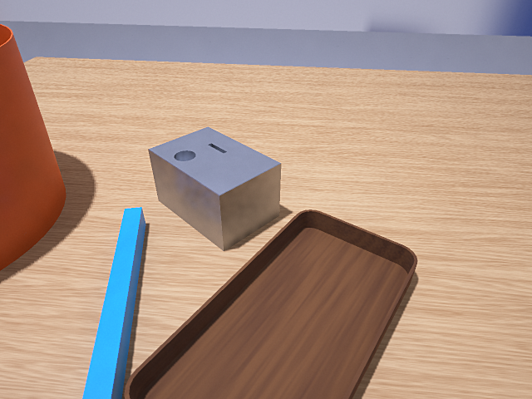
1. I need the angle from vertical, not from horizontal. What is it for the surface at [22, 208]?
roughly 2°
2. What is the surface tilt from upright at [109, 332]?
roughly 90°
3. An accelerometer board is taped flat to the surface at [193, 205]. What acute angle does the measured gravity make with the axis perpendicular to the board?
roughly 90°
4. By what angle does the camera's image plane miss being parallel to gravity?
roughly 36°
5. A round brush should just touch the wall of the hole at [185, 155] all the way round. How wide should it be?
roughly 0.02 meters
